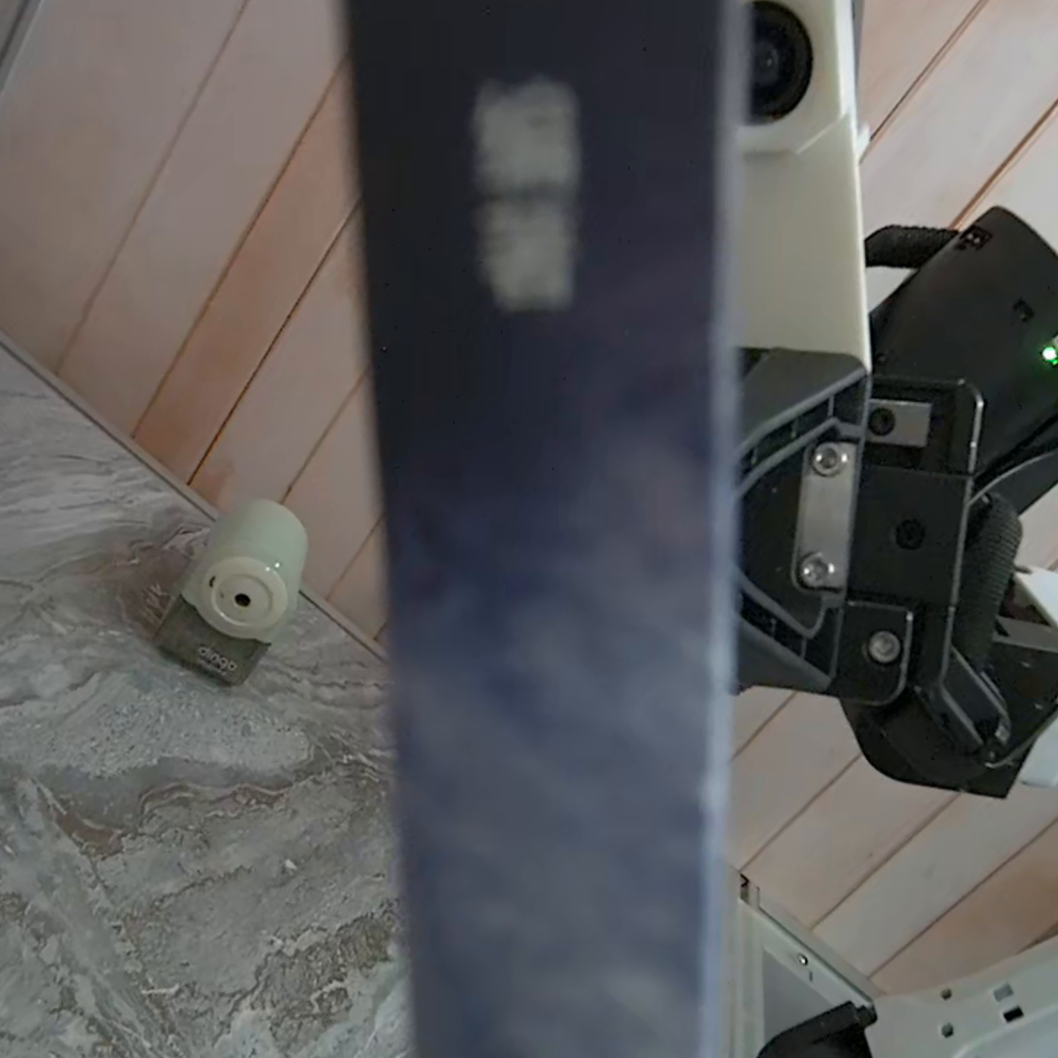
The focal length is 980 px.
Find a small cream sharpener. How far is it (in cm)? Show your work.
Pixel: (234, 611)
Edges: (192, 562), (293, 617)
Size in pixels = sqrt((293 - 192)^2 + (617 - 562)^2) = 115 px
True size: about 6.0 cm
Depth = focal length * true size / size in pixels = 980 * 6.0 / 115 = 51.1 cm
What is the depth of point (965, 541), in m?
0.244
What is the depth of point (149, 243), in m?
0.692
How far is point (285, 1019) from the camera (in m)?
0.446
